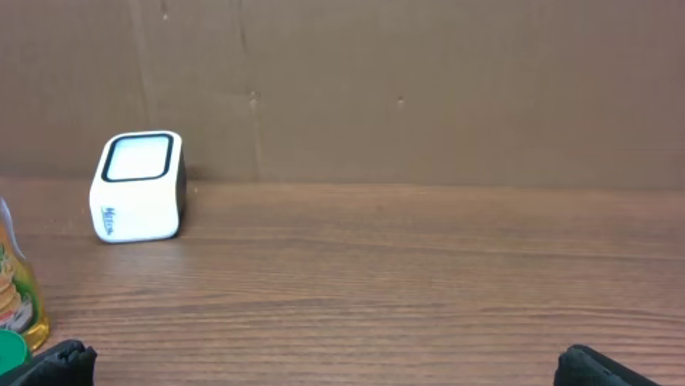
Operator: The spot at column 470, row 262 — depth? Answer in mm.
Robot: I'd say 456 mm.
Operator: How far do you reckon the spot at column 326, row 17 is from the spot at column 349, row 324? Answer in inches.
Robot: 14.5 in
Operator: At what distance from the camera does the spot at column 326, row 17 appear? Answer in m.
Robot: About 0.559 m from the camera.
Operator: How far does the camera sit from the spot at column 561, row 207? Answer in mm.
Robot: Around 564 mm.
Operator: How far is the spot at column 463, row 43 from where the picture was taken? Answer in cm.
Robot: Somewhere near 55.6 cm.
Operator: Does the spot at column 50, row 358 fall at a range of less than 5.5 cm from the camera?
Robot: No
